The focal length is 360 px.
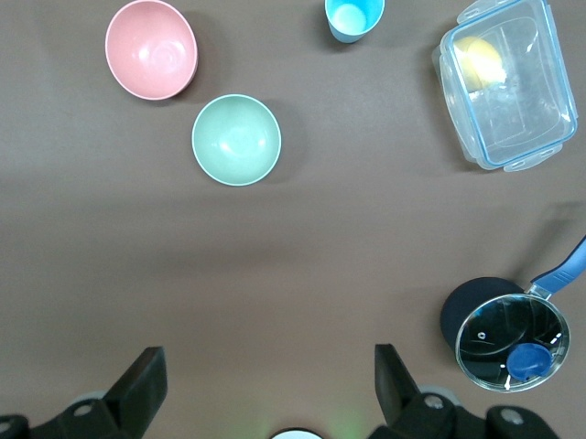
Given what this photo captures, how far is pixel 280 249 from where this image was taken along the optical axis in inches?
24.46

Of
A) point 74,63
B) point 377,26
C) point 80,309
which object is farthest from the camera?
point 80,309

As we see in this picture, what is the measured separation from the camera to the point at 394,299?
631mm

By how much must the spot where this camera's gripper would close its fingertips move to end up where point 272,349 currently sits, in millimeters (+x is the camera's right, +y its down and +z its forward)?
(-33, 184, 504)

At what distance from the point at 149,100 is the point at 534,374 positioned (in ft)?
2.402

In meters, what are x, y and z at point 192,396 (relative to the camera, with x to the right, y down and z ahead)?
(-0.205, 0.351, 0.703)

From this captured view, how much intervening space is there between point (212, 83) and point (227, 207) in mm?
202

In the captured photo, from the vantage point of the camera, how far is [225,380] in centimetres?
69.0

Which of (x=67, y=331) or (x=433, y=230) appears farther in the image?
(x=67, y=331)

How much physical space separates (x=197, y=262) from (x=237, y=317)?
0.128m

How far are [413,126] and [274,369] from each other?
506mm

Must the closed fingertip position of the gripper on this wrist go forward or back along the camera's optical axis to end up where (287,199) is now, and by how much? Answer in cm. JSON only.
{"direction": "forward", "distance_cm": 43.7}

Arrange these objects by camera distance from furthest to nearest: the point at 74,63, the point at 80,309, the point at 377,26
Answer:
the point at 80,309 → the point at 74,63 → the point at 377,26

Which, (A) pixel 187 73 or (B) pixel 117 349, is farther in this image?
(B) pixel 117 349

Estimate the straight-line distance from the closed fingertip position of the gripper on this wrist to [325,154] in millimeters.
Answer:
453

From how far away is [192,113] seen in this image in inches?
22.73

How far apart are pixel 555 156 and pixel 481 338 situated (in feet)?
1.025

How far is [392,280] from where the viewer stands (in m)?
0.623

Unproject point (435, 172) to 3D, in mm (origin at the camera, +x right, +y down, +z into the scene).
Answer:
(228, -79, 576)

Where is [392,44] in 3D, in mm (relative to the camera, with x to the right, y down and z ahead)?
(147, -268, 534)

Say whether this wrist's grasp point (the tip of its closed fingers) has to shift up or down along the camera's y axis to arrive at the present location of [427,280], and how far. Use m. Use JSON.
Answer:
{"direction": "down", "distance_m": 0.045}

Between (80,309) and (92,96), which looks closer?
(92,96)

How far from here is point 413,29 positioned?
20.78 inches

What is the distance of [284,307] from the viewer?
0.647 metres

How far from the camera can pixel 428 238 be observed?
60.2cm

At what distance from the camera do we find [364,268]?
62.0cm

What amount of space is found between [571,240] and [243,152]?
568 millimetres
